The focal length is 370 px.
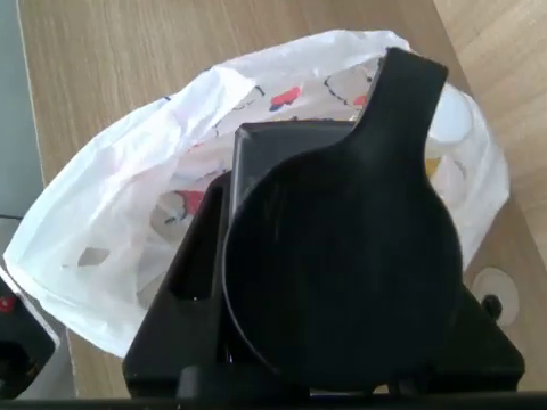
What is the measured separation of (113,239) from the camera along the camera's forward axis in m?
0.267

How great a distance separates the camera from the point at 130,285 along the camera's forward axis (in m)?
0.277

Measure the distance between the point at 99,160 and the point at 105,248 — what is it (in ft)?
0.273

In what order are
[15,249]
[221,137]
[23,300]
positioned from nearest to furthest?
[15,249] → [221,137] → [23,300]

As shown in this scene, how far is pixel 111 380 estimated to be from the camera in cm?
27.6

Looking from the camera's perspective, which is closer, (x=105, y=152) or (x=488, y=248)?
(x=105, y=152)

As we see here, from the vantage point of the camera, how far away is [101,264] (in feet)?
0.858

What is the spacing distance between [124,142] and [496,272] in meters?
0.383

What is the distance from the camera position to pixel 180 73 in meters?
0.354

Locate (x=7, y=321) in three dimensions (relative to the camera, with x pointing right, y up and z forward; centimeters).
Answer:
(-51.7, -22.8, 70.0)

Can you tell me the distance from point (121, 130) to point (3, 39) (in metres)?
1.072

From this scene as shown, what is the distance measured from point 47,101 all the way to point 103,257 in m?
0.156

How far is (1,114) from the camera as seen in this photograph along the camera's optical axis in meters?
0.921

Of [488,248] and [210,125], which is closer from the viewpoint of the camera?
[210,125]

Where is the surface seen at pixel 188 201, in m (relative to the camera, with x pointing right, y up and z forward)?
(-0.075, 0.004, 0.331)

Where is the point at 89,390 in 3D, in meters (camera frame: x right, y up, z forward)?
(-0.138, -0.139, 0.272)

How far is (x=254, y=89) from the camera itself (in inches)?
9.77

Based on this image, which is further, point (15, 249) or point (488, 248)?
point (488, 248)

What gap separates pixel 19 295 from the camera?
2.341 ft

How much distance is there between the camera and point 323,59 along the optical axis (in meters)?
0.266

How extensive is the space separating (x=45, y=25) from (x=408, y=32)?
0.391m

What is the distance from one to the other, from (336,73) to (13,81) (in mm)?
1021

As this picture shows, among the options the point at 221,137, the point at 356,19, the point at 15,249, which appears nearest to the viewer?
the point at 15,249
